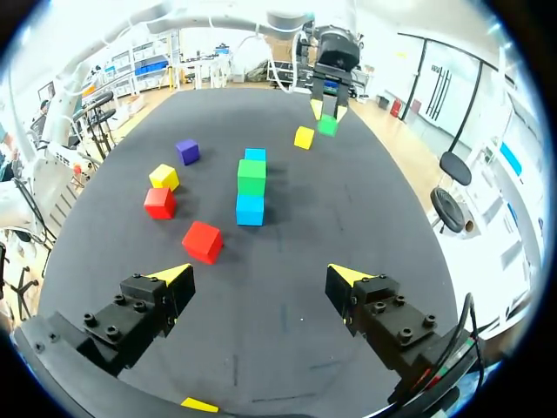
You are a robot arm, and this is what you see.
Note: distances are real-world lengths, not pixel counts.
Euclidean the point at 191,132–the point at 309,110 ... 34.0 cm
Euclidean the point at 403,164–the point at 260,76 ... 324.7 cm
Euclidean the point at 313,171–the point at 401,101 ... 496.1 cm
farther one between the point at 401,101 and the point at 403,164 ... the point at 401,101
